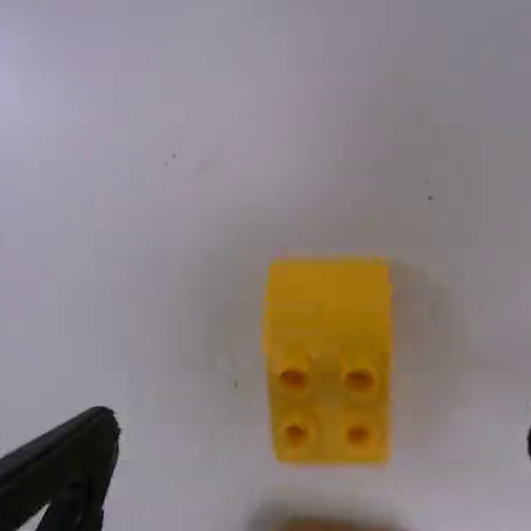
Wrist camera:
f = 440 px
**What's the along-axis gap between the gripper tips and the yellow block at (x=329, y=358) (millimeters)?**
9

